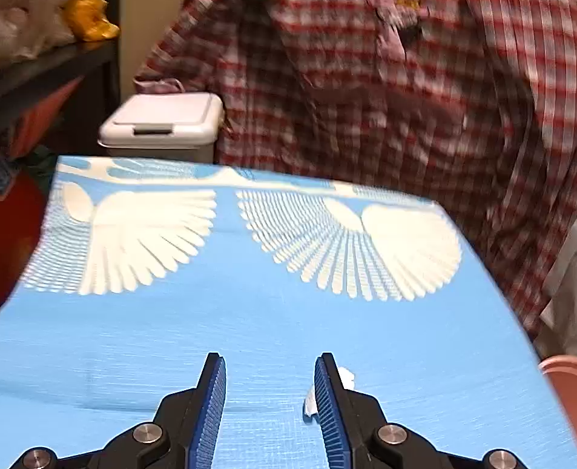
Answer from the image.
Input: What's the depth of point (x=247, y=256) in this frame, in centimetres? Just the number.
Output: 34.9
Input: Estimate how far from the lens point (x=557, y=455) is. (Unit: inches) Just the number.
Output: 7.7
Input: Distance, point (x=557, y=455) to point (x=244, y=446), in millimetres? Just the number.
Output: 242
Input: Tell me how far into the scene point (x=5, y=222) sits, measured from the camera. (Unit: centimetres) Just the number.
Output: 39.5
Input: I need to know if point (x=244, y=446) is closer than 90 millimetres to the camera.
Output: No
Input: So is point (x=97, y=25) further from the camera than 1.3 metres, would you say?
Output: No
